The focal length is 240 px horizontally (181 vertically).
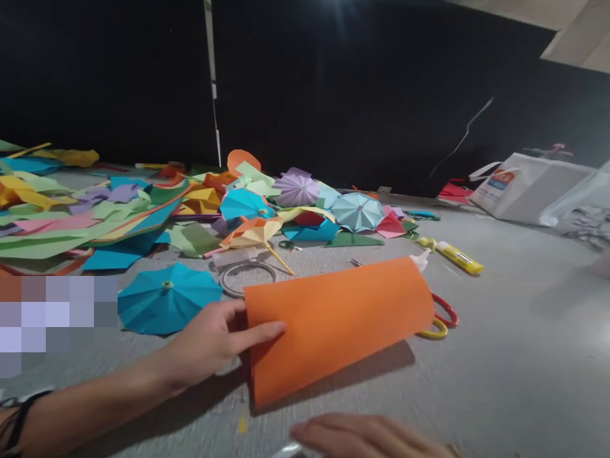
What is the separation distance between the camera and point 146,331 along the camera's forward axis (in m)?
0.29

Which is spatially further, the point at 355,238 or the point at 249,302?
the point at 355,238

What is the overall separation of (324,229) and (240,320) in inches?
11.63

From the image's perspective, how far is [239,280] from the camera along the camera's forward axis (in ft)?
1.26

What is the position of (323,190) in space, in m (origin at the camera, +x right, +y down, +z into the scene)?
(0.053, -0.148, 0.688)

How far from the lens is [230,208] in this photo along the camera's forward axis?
0.43 m

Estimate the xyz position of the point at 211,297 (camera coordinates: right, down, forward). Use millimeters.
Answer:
(-128, 124, 333)

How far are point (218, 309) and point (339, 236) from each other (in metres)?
0.35

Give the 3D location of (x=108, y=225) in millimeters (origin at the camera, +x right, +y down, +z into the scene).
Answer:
(-360, -9, 453)

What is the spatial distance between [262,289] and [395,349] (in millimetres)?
203

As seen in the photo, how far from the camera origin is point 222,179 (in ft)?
1.87

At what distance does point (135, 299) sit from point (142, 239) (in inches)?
5.94

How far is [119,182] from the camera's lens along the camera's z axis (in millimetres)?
605

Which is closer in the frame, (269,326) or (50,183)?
(269,326)

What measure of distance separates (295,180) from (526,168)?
74.4 centimetres

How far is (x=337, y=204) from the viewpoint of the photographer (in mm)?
584

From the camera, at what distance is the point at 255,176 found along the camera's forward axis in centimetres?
58.8

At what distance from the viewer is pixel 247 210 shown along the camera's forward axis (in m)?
0.44

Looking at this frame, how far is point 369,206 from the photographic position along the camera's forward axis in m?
0.58

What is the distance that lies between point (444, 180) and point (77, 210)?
1.08 m
